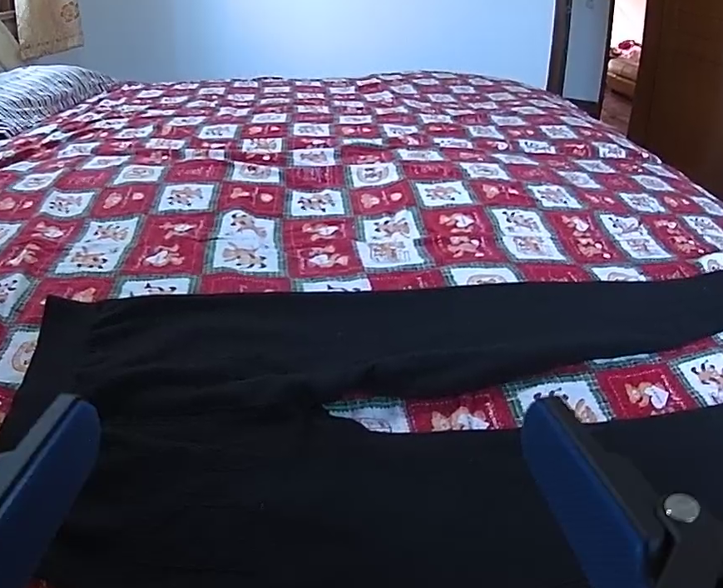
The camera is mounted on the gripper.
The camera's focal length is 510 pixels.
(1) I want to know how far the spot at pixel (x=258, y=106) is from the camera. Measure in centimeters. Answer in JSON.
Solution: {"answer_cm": 116.5}
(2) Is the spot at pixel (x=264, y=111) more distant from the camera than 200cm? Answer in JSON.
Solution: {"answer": false}
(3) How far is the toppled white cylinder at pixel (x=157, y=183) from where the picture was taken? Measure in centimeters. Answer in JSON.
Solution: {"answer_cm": null}
